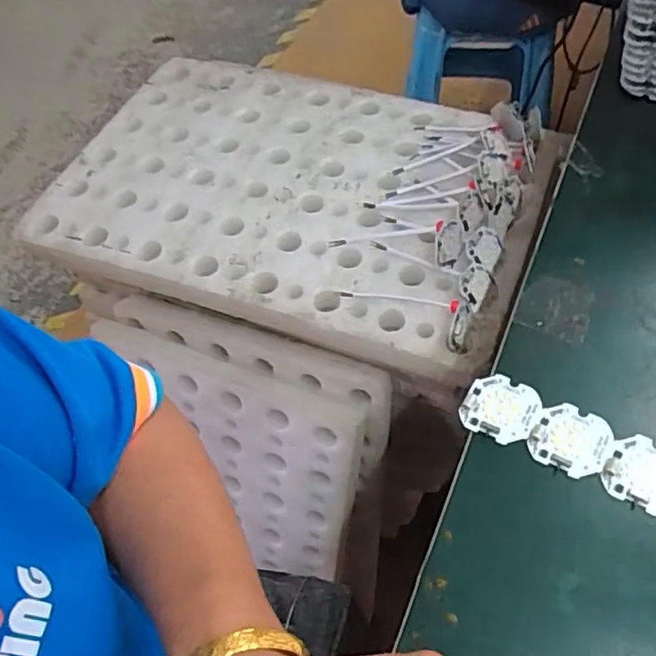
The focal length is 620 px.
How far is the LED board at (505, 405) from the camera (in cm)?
41.0
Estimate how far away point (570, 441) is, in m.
0.391
